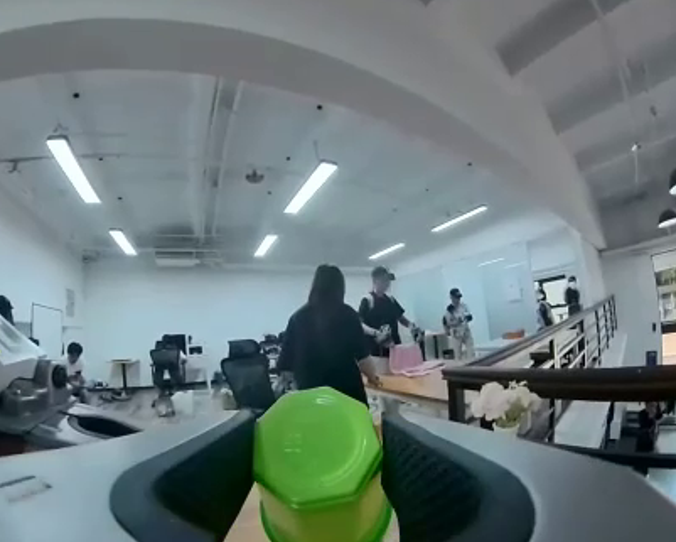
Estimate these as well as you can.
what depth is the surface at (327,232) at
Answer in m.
6.284

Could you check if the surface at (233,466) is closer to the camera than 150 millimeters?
Yep

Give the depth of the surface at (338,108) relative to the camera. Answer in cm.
280.2

